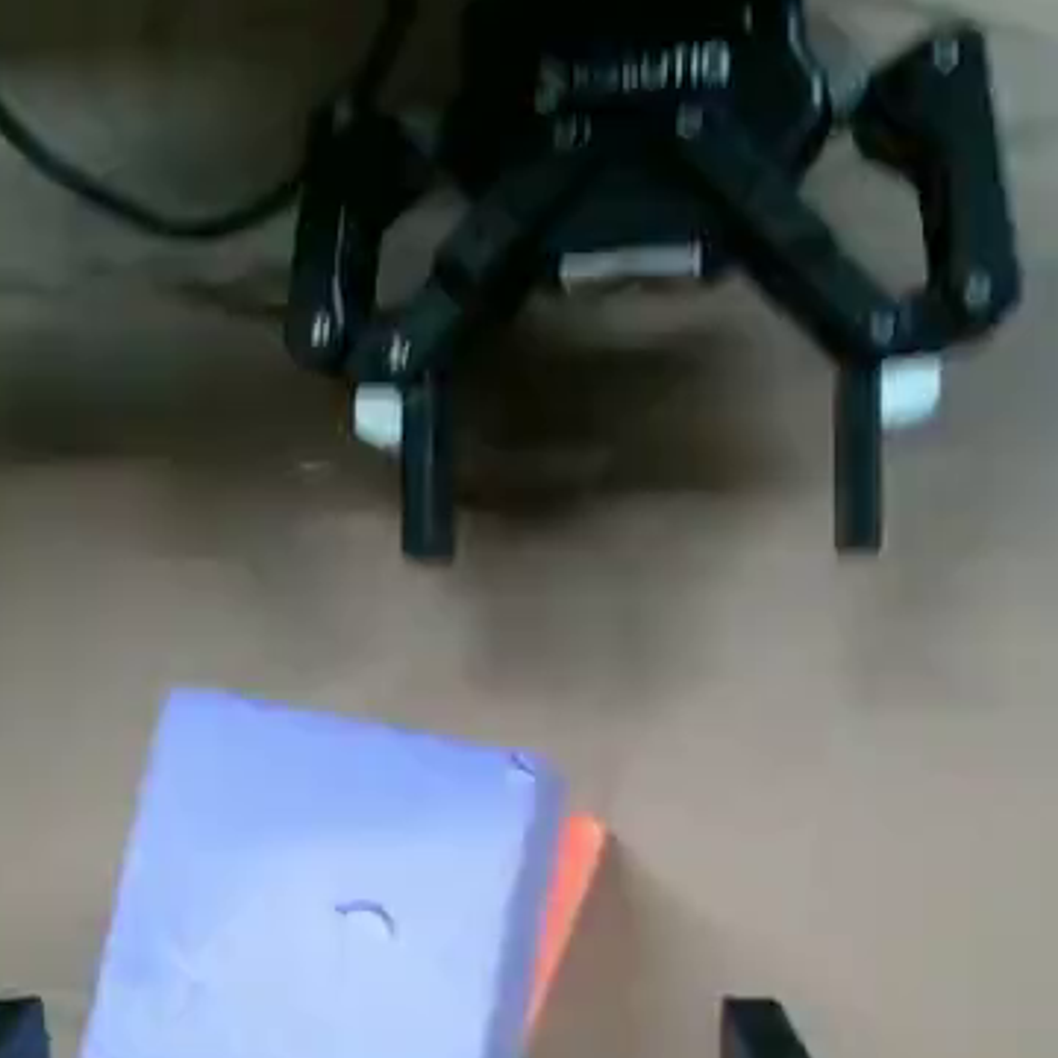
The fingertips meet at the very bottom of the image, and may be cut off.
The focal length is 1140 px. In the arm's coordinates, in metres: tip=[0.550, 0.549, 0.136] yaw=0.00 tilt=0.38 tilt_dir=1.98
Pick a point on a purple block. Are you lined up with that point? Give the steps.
Purple block: at (339, 877)
Where the gripper would land: (425, 991)
Offset right in the image ≈ -0.015 m
Offset up in the image ≈ 0.018 m
Image right, in the arm's axes = (cos(yaw), sin(yaw)) = (cos(0.00), sin(0.00)) = (1.000, 0.000)
Image up, in the arm's axes = (-sin(yaw), cos(yaw)) = (0.000, 1.000)
Move = offset right × image right + offset up × image up = -0.015 × (1.000, 0.000) + 0.018 × (0.000, 1.000) = (-0.015, 0.018) m
New position = tip + move = (0.550, 0.549) + (-0.015, 0.018) = (0.535, 0.567) m
Length of the move = √((-0.015)² + 0.018²) = 0.023 m
Lined up (within 0.02 m)? 0.023 ≥ 0.02, so no
